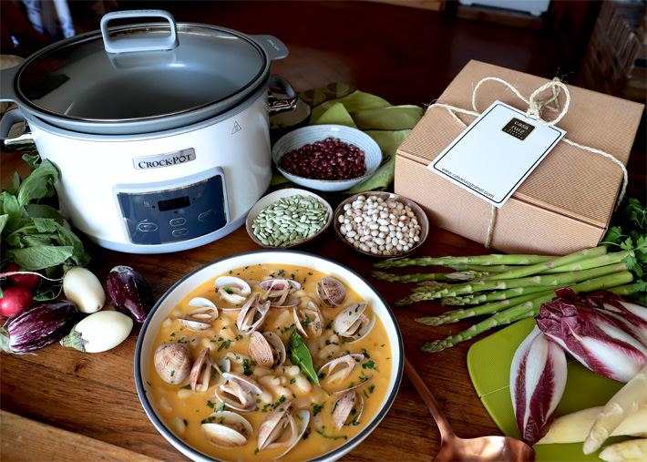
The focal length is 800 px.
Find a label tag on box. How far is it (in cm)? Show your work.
Pixel: (497, 152)
Opposite edges: (446, 178), (560, 128)
Apparent size = sqrt((560 - 446)^2 + (178 - 128)^2) = 124 px
True size ≈ 13.5 cm
Distance from the camera = focal length * true size / apparent size = 800 * 13.5 / 124 = 87.1 cm
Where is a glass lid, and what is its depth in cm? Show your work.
Pixel: (142, 73)
Opposite edges: (16, 84), (266, 62)
Apparent size = sqrt((266 - 16)^2 + (84 - 62)^2) = 251 px
True size ≈ 27.2 cm
Distance from the camera = focal length * true size / apparent size = 800 * 27.2 / 251 = 86.7 cm
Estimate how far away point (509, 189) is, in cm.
83.4
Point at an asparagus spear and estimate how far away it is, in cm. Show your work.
Pixel: (513, 283)
Opposite edges: (395, 303), (626, 267)
Apparent size = sqrt((626 - 395)^2 + (303 - 267)^2) = 234 px
True size ≈ 24.3 cm
Distance from the camera = focal length * true size / apparent size = 800 * 24.3 / 234 = 83.1 cm
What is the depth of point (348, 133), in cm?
100.4
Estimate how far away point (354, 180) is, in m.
0.928
